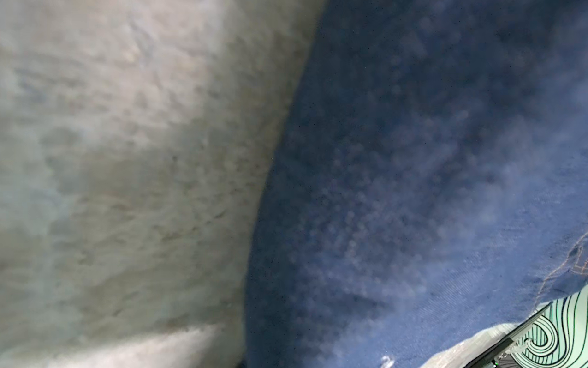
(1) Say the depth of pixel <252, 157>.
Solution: Around 6.2 centimetres
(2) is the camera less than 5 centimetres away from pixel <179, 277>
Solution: No
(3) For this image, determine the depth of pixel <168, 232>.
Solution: Around 6.0 centimetres
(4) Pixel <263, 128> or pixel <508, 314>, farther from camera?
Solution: Pixel <508, 314>
